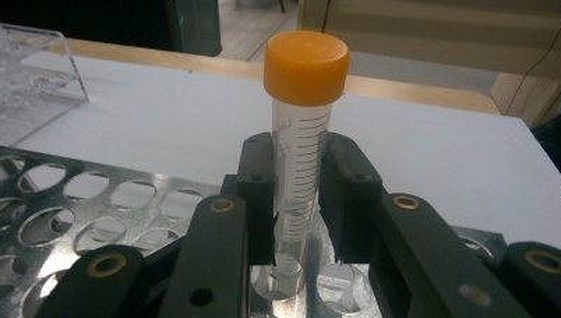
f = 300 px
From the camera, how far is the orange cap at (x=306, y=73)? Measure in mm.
60 mm

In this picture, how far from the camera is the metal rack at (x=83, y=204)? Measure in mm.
126 mm

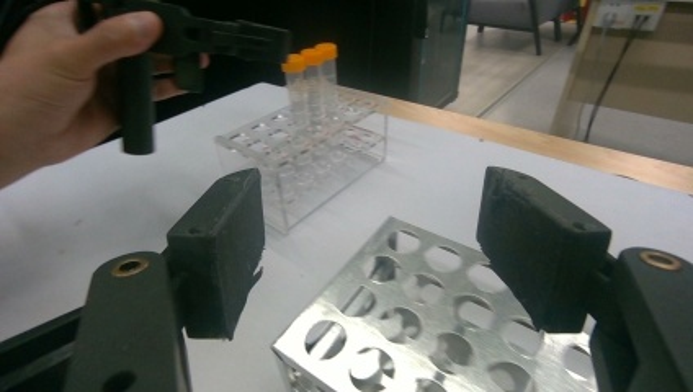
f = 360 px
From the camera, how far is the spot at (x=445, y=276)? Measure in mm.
173 mm

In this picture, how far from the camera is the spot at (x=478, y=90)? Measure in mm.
2380 mm

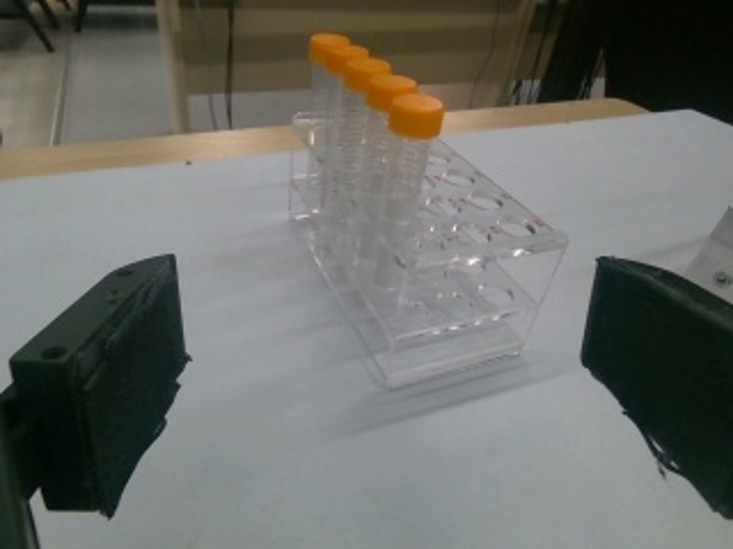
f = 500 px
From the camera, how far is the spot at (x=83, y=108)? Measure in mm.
2126 mm

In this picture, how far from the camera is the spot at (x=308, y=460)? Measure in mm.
200 mm

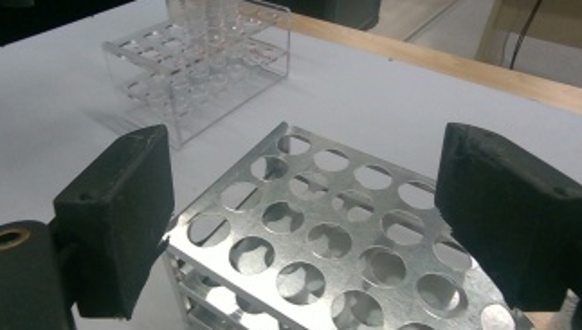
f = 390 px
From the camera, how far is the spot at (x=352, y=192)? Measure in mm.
188 mm

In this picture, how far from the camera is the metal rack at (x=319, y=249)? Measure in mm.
169 mm

